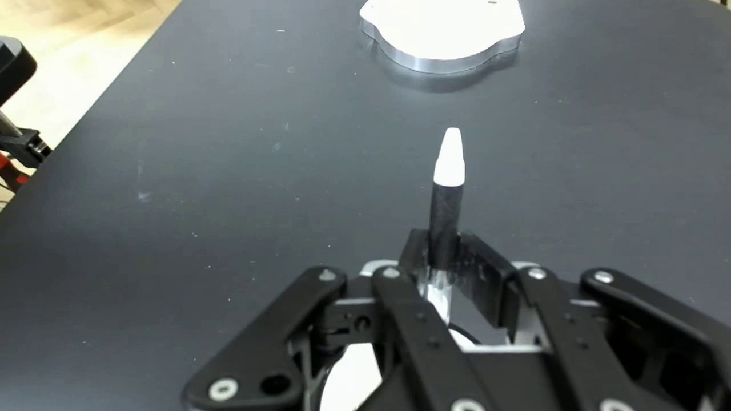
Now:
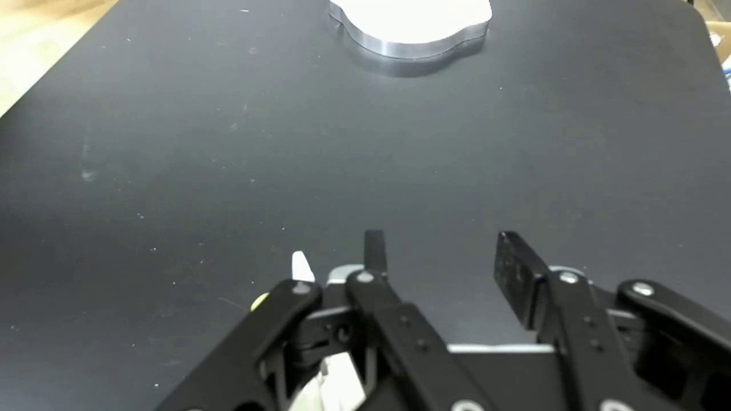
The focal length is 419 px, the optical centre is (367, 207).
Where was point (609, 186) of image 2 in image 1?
[648, 200]
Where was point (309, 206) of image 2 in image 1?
[352, 224]
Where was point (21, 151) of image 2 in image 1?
[82, 174]
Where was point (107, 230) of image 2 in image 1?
[164, 249]
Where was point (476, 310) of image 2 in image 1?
hidden
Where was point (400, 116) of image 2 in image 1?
[436, 132]
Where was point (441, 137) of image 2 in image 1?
[477, 152]
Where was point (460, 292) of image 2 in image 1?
hidden
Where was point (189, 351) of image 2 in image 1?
hidden
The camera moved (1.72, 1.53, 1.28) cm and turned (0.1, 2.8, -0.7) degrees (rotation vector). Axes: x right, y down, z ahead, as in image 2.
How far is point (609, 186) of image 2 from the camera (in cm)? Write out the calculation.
In image 1: (648, 200)
Lens distortion: small
With the camera's turn undone = (648, 200) rotated by (-0.1, -2.8, 0.7) degrees = (619, 204)
Parallax in y = 204 - 186 = 18 px
Pixels from centre = 204 - 207 = -3 px
Depth = (focal length × move down - pixels from centre × move ahead) / parallax = (419 × 1.53 - (-3) × 1.28) / 18 = (641.07 - (-3.84)) / 18 = 644.91 / 18 = 35.8 cm
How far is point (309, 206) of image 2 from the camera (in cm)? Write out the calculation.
In image 1: (352, 224)
Lens distortion: small
With the camera's turn undone = (352, 224) rotated by (-0.1, -2.8, 0.7) degrees = (331, 224)
Parallax in x = 331 - 309 = 22 px
Pixels from centre = 331 - 367 = -36 px
Depth = (focal length × move right - pixels from centre × move ahead) / parallax = (419 × 1.72 - (-36) × 1.28) / 22 = (720.68 - (-46.08)) / 22 = 766.76 / 22 = 34.9 cm
